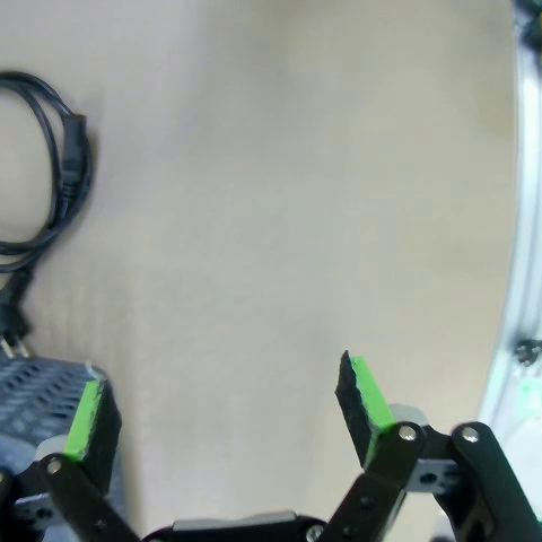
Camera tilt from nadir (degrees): 10 deg
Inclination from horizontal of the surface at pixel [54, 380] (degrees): 88 deg
